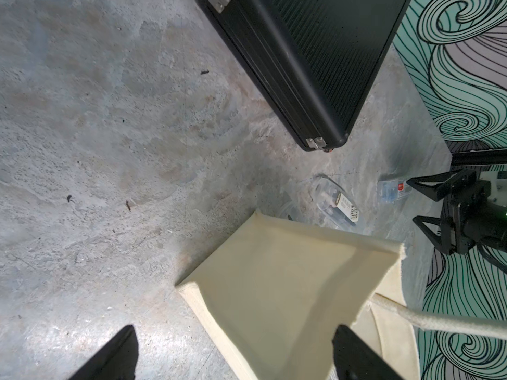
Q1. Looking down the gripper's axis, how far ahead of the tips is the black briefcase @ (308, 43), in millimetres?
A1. 206 mm in the pointing direction.

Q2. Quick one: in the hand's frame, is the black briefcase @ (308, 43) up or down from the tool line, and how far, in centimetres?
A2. Shift 12 cm up.

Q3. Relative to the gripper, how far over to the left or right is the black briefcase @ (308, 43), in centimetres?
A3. Best guess: 7 cm right.

